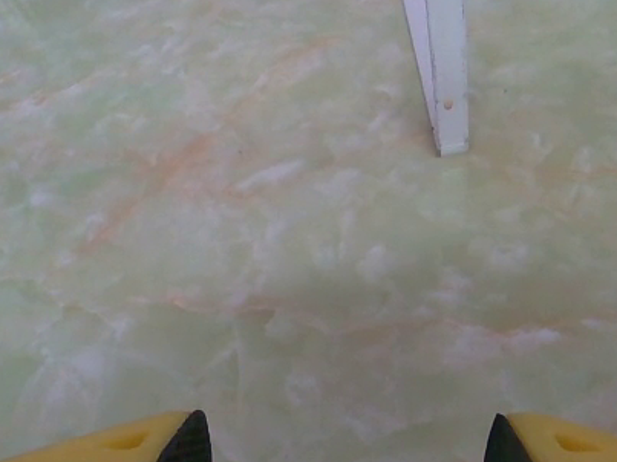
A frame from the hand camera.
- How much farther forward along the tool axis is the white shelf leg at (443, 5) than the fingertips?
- 11.8 centimetres.
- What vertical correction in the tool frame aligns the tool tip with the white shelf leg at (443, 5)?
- 4.1 centimetres up.
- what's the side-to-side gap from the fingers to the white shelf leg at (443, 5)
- 2.6 centimetres right.
